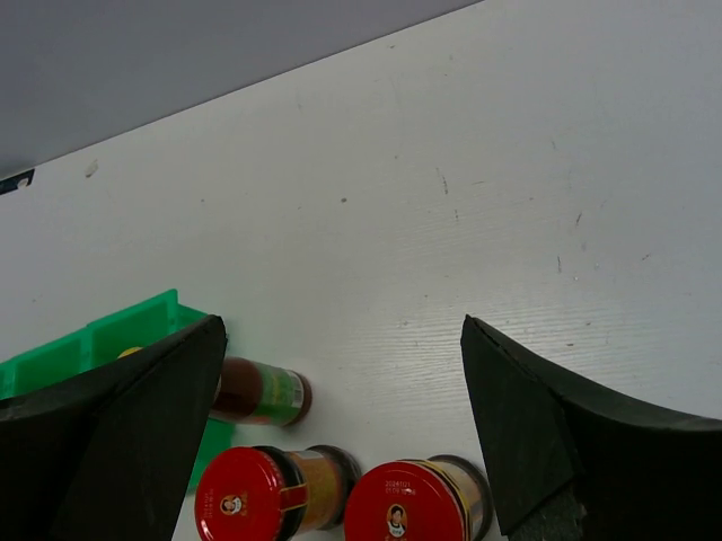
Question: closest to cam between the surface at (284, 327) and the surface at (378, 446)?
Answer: It's the surface at (378, 446).

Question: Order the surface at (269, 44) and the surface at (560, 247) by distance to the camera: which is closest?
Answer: I'd say the surface at (560, 247).

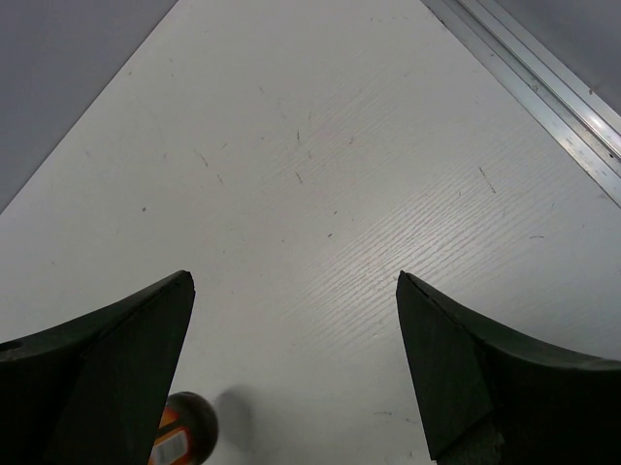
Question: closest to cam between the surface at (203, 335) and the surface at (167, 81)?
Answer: It's the surface at (203, 335).

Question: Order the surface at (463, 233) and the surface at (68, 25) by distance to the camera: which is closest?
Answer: I'd say the surface at (463, 233).

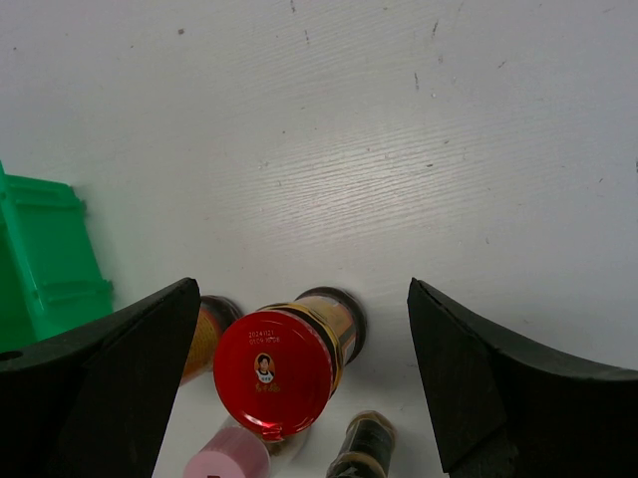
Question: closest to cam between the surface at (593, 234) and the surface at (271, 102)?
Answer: It's the surface at (593, 234).

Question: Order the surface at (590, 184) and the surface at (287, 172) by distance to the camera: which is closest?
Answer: I'd say the surface at (590, 184).

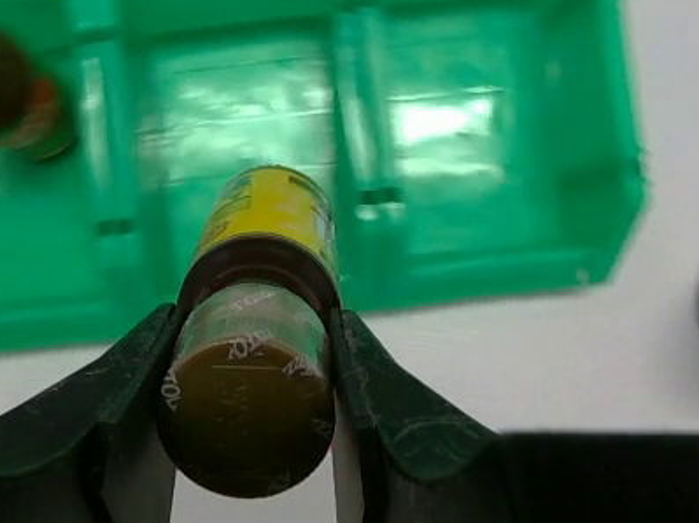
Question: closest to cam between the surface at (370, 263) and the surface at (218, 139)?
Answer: It's the surface at (370, 263).

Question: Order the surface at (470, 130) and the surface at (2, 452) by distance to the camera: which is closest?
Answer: I'd say the surface at (2, 452).

